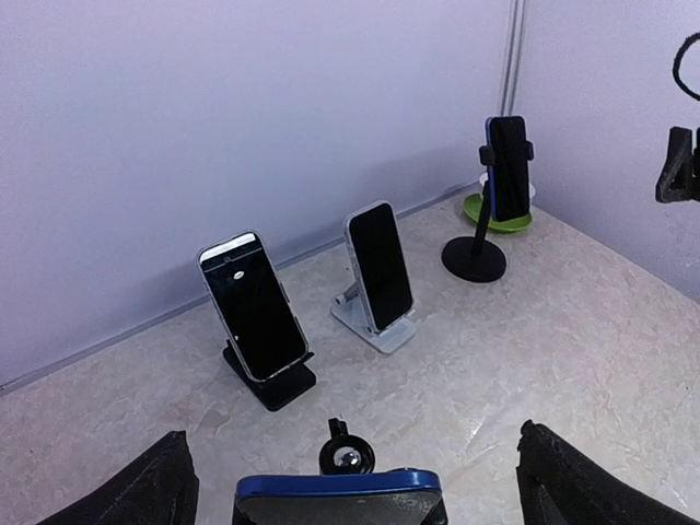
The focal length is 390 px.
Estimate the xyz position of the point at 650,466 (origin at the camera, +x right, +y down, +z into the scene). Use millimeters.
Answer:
(360, 244, 320)

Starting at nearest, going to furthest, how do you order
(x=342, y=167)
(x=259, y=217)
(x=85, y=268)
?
(x=85, y=268)
(x=259, y=217)
(x=342, y=167)

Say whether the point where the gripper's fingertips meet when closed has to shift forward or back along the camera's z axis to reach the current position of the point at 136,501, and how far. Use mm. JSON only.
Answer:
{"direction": "back", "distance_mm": 32}

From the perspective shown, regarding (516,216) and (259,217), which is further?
(259,217)

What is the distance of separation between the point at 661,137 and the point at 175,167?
0.860 metres

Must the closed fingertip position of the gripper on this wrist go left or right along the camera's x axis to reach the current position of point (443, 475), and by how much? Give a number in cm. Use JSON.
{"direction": "right", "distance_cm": 9.4}

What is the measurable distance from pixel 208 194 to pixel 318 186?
18.9cm

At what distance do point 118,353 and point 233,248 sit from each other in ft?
0.853

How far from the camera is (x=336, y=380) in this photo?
1.473 feet

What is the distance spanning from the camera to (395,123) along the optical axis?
657 mm

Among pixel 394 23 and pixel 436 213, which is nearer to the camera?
pixel 394 23

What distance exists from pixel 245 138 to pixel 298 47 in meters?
0.147

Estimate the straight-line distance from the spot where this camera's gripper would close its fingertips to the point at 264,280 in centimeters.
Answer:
31.5

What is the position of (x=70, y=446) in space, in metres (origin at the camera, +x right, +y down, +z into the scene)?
(-0.335, 0.219, 0.340)

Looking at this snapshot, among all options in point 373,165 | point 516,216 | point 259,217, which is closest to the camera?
point 516,216

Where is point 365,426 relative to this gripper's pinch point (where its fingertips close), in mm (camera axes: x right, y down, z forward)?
(15, 128, 306)

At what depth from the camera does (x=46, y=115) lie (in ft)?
1.030

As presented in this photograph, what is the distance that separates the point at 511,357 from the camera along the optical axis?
0.475m

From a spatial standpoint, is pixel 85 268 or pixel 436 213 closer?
pixel 85 268

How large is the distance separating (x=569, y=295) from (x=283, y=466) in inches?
19.87

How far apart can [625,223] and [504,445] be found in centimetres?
62.0

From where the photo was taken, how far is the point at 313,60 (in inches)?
19.60

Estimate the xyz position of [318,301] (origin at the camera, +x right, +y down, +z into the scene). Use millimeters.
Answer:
(-47, 55, 558)

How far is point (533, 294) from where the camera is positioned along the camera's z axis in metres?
0.574

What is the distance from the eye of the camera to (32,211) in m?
0.351

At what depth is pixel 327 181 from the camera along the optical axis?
2.065 ft

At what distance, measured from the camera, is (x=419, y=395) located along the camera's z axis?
1.416 ft
